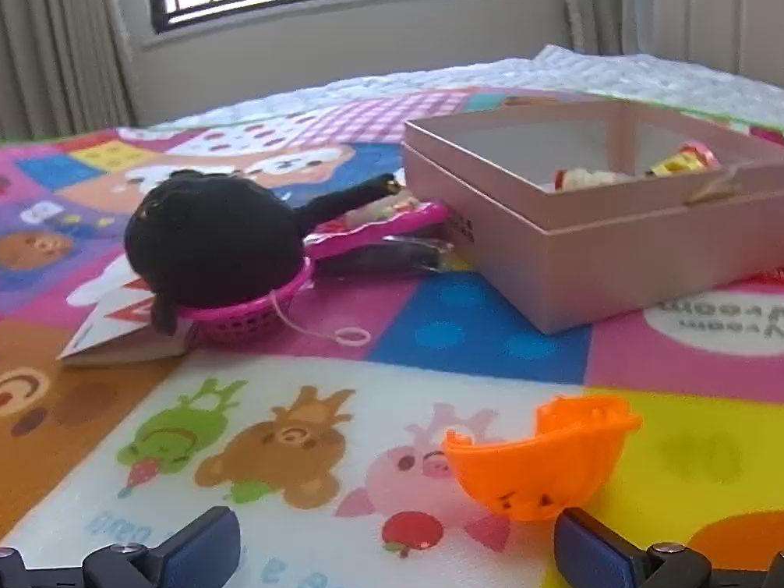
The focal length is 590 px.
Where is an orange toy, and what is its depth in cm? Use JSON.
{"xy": [537, 457], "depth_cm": 14.9}
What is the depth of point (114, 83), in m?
1.622
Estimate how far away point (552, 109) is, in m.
0.398
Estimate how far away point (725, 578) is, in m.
0.088
